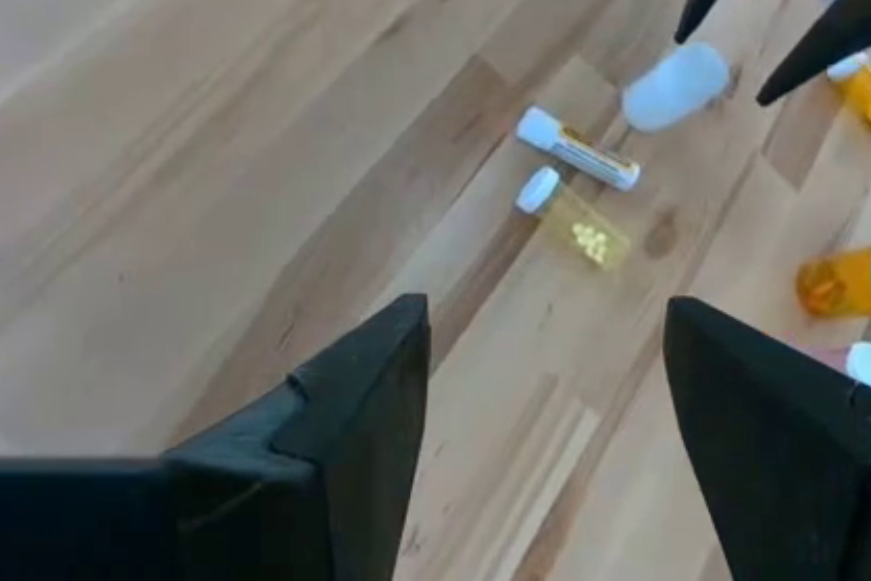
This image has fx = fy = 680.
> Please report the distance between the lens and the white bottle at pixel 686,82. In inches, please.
14.4 inches from the camera.
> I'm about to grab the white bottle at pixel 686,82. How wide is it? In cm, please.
Something like 3.1 centimetres.
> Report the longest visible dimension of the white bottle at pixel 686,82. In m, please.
close to 0.066 metres
